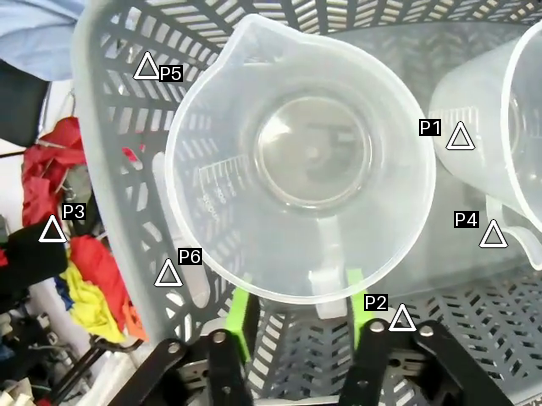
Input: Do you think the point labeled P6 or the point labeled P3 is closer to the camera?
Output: point labeled P6
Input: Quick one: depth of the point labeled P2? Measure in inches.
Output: 7.8
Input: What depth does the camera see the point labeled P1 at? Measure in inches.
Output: 5.1
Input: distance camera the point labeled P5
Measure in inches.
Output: 5.5
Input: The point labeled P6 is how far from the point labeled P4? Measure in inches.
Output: 9.1
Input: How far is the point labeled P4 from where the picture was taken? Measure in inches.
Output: 7.8
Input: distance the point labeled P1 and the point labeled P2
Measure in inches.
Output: 5.2
